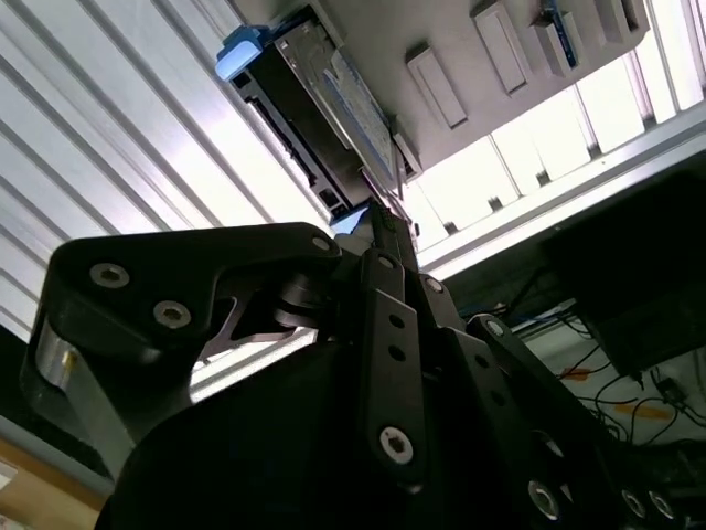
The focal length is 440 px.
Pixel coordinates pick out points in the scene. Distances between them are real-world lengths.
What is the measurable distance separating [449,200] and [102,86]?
26.7 cm

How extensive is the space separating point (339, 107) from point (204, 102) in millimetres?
168

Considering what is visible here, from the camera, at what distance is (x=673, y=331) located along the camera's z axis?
99.3cm

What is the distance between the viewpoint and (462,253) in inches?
14.60

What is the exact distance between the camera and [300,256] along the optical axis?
0.106 metres

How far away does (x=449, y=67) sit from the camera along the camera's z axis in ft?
0.931

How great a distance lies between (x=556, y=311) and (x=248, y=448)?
1.213 m

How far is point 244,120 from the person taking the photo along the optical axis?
0.315 metres

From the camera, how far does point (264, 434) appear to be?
0.211 feet

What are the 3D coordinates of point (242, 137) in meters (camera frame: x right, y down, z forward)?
(-0.081, -0.092, 0.322)

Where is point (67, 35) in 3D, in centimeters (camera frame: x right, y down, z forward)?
(-18.9, -15.1, 28.7)

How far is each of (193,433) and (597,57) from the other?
0.324 m

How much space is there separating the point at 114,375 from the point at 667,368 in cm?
172.8

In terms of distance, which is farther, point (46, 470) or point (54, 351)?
point (46, 470)

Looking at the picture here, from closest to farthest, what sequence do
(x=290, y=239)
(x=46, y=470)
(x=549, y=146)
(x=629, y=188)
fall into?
(x=290, y=239), (x=549, y=146), (x=629, y=188), (x=46, y=470)

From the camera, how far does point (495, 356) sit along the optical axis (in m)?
0.108

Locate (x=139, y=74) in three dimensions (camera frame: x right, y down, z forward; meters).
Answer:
(-0.147, -0.130, 0.300)

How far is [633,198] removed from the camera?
1.180m

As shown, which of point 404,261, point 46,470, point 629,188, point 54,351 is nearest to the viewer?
point 54,351

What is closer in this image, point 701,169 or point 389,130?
point 389,130

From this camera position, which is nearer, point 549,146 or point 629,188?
point 549,146

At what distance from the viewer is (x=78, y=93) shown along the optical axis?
307 millimetres

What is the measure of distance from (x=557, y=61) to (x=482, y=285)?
1.163 m
